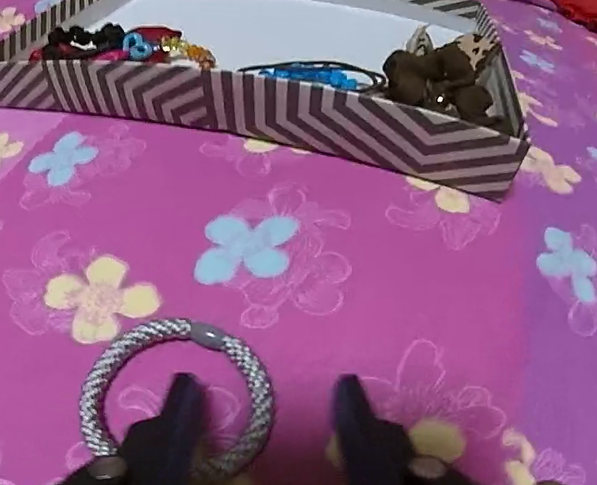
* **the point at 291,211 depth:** 18 centimeters
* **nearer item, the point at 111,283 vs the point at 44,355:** the point at 44,355
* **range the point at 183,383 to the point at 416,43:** 23 centimeters
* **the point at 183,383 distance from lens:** 11 centimeters
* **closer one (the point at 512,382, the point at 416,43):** the point at 512,382
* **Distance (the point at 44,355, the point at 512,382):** 17 centimeters
